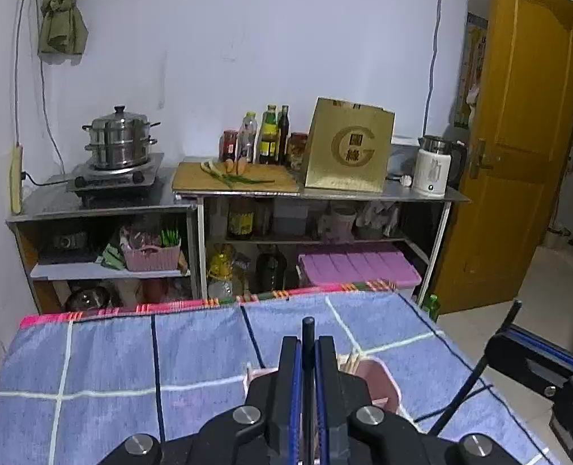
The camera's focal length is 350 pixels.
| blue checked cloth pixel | 116,370 |
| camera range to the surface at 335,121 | 113.5 cm. |
